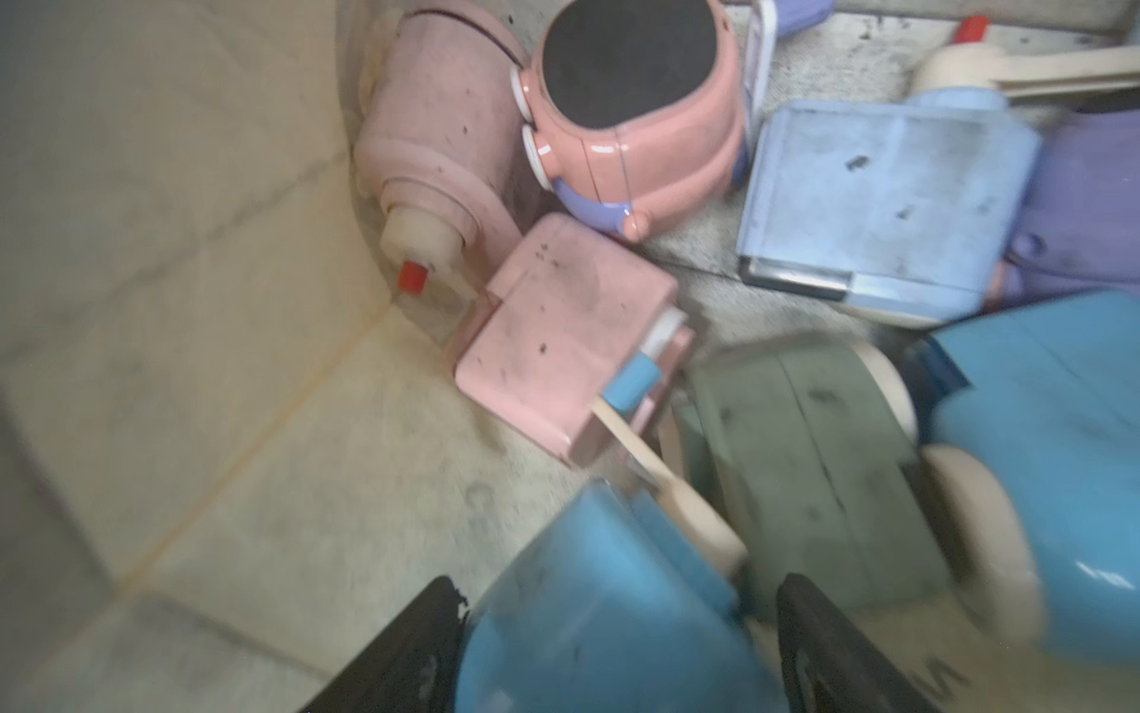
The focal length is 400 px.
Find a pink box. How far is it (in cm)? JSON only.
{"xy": [560, 320], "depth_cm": 15.0}
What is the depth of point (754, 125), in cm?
15.9
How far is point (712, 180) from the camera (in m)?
0.15
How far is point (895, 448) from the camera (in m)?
0.12
